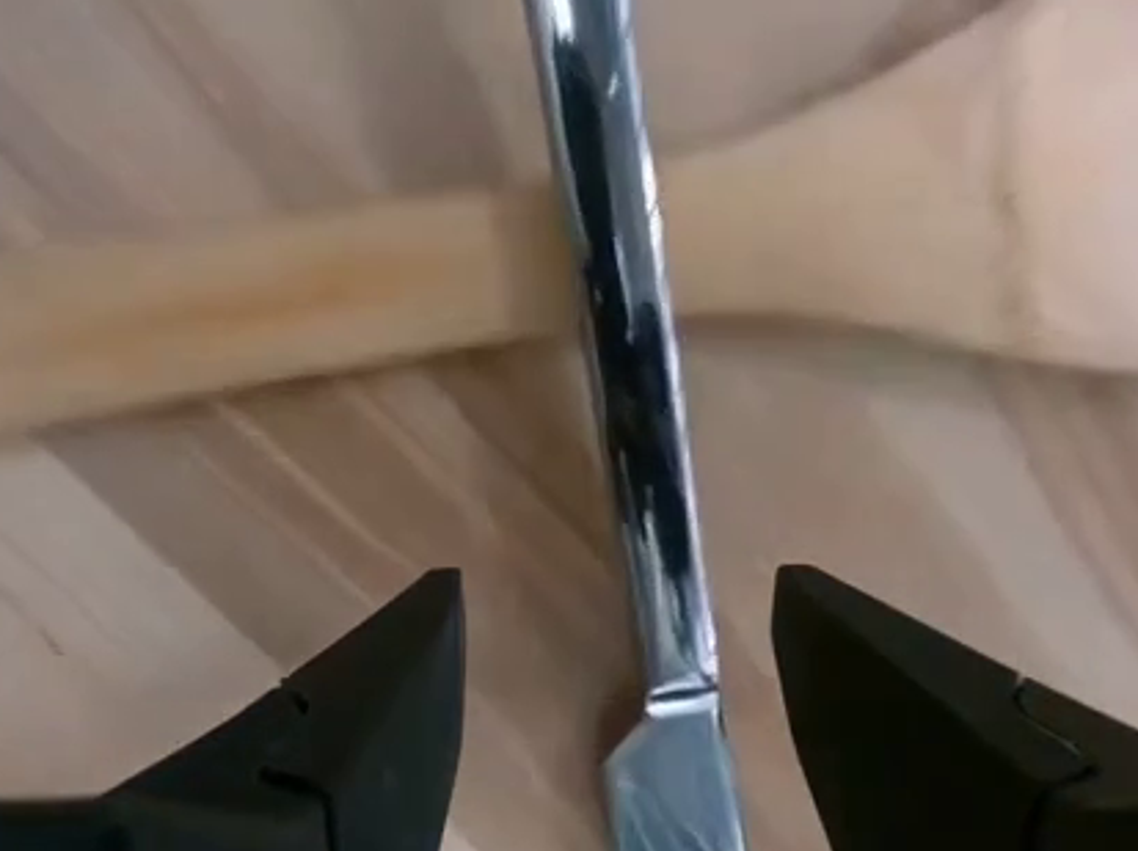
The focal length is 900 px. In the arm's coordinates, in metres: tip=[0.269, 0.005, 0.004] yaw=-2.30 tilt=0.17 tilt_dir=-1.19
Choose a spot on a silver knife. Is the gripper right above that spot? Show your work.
Silver knife: pixel (599, 364)
Where the gripper would land: (626, 566)
Error right in the image ≈ -0.004 m
Error up in the image ≈ 0.027 m
Image right, in the arm's axes = (cos(yaw), sin(yaw)) = (cos(-2.30), sin(-2.30)) = (-0.666, -0.746)
Image up, in the arm's axes = (-sin(yaw), cos(yaw)) = (0.746, -0.666)
Move = error right × image right + error up × image up = -0.004 × (-0.666, -0.746) + 0.027 × (0.746, -0.666) = (0.023, -0.015) m
Goal = tip + move = (0.269, 0.005) + (0.023, -0.015) = (0.292, -0.010) m
Distance to move = √(0.023² + (-0.015)²) = 0.027 m
Lined up (within 0.02 m)? 0.027 ≥ 0.02, so no
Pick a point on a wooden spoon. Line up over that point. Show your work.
Wooden spoon: pixel (475, 254)
Where the gripper would land: (626, 566)
Error right in the image ≈ -0.020 m
Error up in the image ≈ 0.040 m
Image right, in the arm's axes = (cos(yaw), sin(yaw)) = (cos(-2.30), sin(-2.30)) = (-0.666, -0.746)
Image up, in the arm's axes = (-sin(yaw), cos(yaw)) = (0.746, -0.666)
Move = error right × image right + error up × image up = -0.020 × (-0.666, -0.746) + 0.040 × (0.746, -0.666) = (0.043, -0.012) m
Goal = tip + move = (0.269, 0.005) + (0.043, -0.012) = (0.312, -0.007) m
Distance to move = √(0.043² + (-0.012)²) = 0.045 m
Lined up before moving (within 0.02 m)? 0.045 ≥ 0.02, so no
